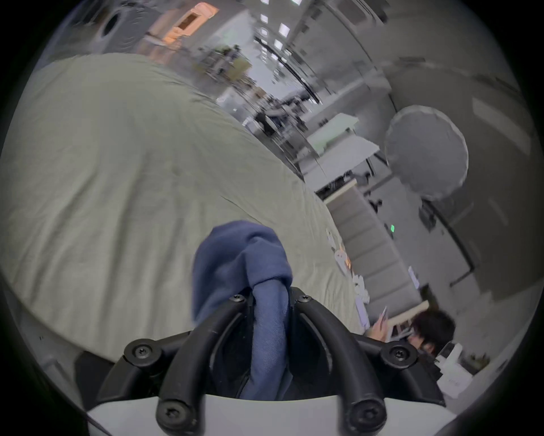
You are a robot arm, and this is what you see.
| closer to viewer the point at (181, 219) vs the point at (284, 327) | the point at (284, 327) |
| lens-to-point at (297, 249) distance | 55.7 centimetres |
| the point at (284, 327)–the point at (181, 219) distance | 25.7 centimetres |
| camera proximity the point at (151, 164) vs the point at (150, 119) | the point at (151, 164) |
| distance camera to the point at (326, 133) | 382.5 centimetres |
